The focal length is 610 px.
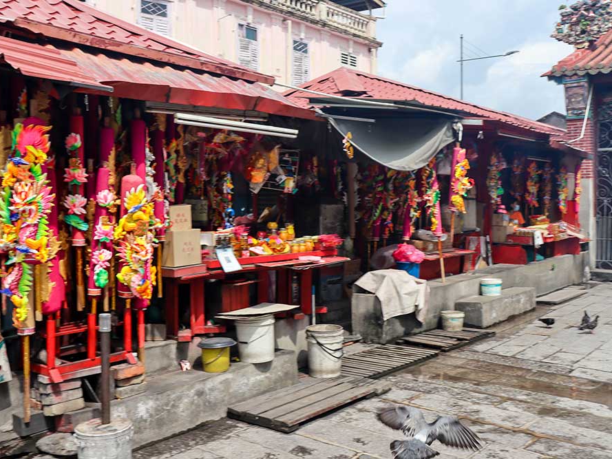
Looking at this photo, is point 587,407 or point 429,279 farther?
point 429,279

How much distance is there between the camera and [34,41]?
5.98 meters

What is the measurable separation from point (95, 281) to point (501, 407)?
15.8 ft

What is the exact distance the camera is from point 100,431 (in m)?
5.12

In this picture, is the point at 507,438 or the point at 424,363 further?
the point at 424,363

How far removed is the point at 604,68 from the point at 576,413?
12.1m

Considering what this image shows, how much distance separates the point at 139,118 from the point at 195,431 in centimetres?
341

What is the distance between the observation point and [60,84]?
530cm

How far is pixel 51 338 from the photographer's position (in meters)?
5.68

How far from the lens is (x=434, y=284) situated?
11.4 m

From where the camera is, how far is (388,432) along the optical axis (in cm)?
638

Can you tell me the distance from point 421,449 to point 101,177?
3990mm

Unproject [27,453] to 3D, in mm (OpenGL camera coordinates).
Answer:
(-2553, -2054, -5563)

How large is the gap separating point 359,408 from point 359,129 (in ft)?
13.9

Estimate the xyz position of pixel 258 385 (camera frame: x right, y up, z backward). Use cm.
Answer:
(-58, -190, -740)

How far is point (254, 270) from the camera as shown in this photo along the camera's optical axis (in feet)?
26.7

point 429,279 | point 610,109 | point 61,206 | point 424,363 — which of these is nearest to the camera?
point 61,206

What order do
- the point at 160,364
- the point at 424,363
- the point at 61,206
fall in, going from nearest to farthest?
the point at 61,206
the point at 160,364
the point at 424,363

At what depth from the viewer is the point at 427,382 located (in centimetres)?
814

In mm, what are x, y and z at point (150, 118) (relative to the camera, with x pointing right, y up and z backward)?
(-1775, 1265, -6913)

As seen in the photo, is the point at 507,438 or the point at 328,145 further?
the point at 328,145

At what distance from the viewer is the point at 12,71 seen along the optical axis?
5333mm

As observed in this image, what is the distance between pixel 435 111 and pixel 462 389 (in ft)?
14.9
